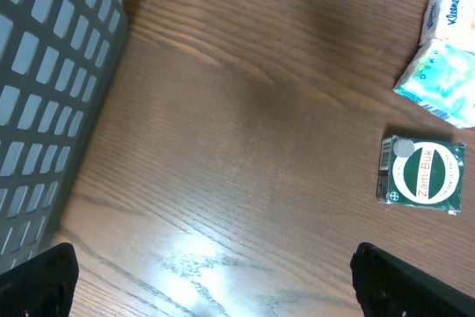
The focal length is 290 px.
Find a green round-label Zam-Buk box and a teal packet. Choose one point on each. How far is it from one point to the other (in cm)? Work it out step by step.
Green round-label Zam-Buk box: at (421, 163), depth: about 25.7 cm
Teal packet: at (444, 82), depth: about 25.5 cm
Gap in the image plane: about 7.6 cm
Depth gap = 25.7 - 25.5 = 0.2 cm
Distance = sqrt(gap in the image plane^2 + depth gap^2) = sqrt(7.6^2 + 0.2^2) = 7.6 cm
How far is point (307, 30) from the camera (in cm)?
30.0
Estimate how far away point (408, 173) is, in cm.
25.8
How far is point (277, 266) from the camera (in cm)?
29.2
